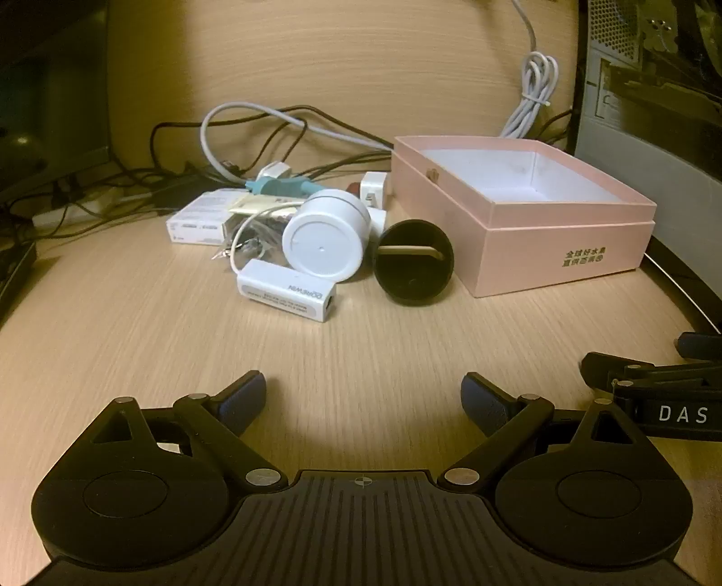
foreground pick, the spot at x=112, y=503 vs the spot at x=272, y=330: the spot at x=112, y=503
foreground pick, the spot at x=425, y=146 vs the spot at x=154, y=422: the spot at x=154, y=422
foreground pick, the spot at x=454, y=152 vs the spot at x=383, y=167: the spot at x=454, y=152
line length the spot at x=154, y=422 to the spot at x=383, y=167: 0.41m
estimated depth of the spot at x=298, y=529: 0.05m
